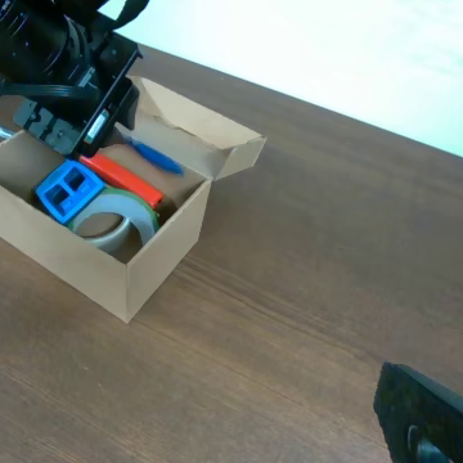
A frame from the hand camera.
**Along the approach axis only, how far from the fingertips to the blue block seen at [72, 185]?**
About 12 in, forward only.

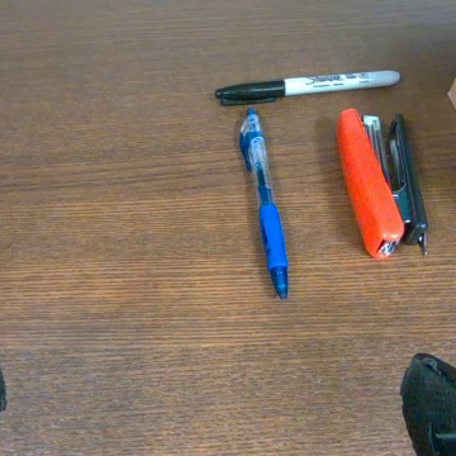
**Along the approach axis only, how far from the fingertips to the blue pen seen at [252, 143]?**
About 8 in, forward only.

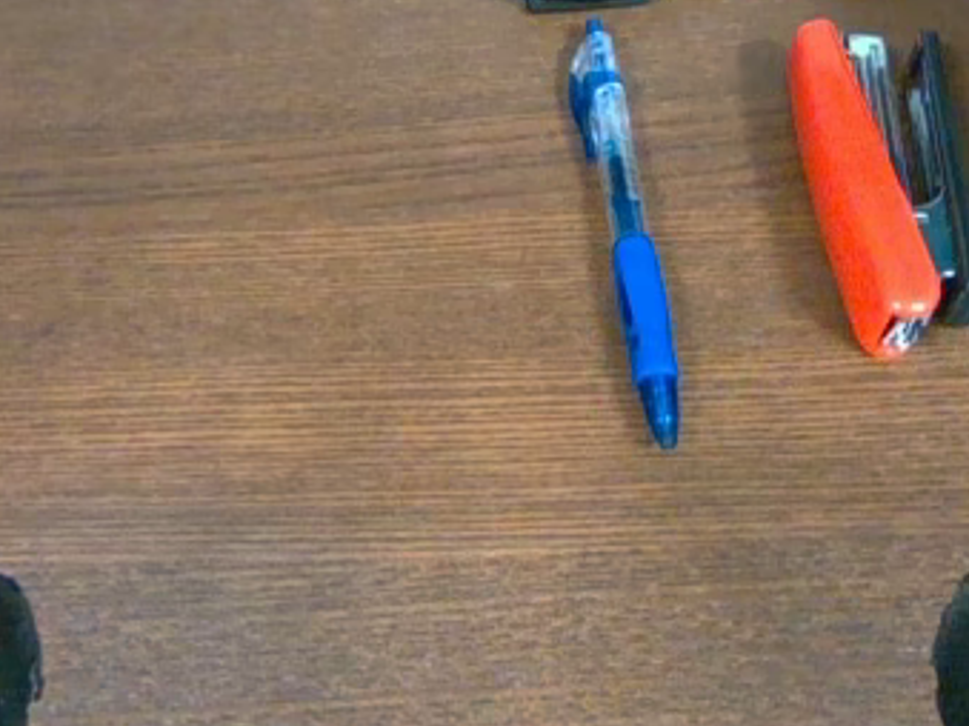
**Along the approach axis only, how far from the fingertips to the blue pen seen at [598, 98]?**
About 8 in, forward only.

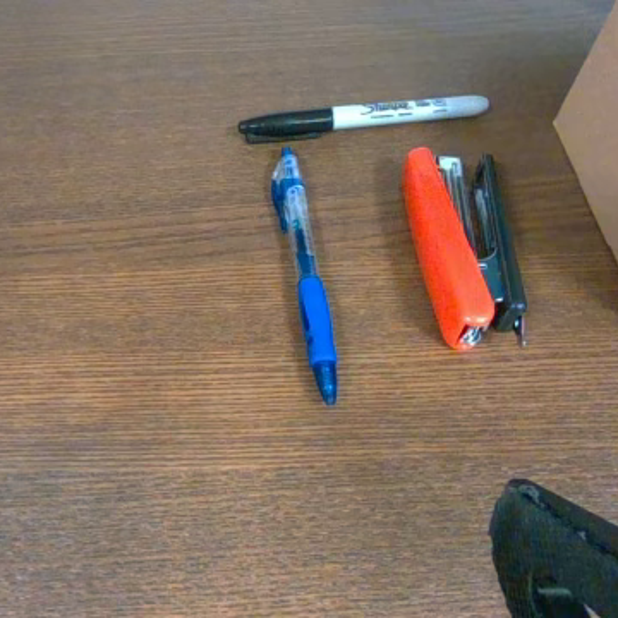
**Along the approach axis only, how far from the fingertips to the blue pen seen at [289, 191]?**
About 8 in, forward only.

